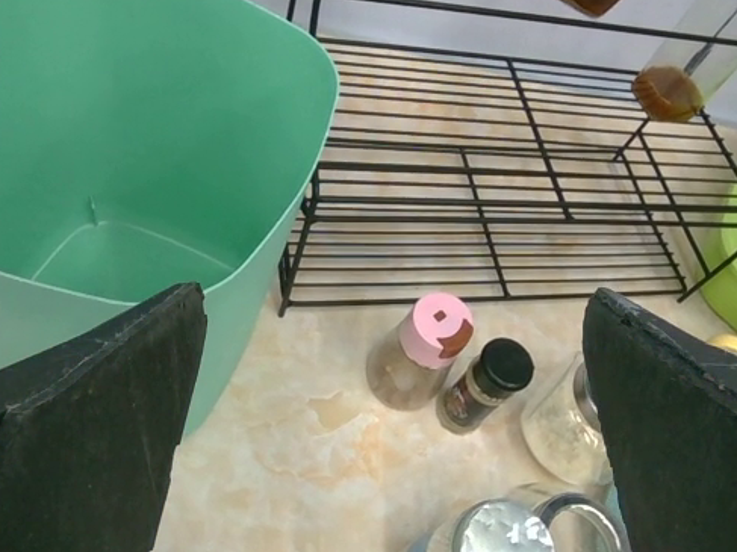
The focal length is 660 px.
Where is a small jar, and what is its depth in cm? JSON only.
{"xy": [495, 378], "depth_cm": 46.2}
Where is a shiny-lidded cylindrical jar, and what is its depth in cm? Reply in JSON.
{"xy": [562, 416], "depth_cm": 48.3}
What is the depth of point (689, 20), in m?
0.570
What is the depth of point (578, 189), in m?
0.736
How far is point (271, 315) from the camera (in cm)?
55.7
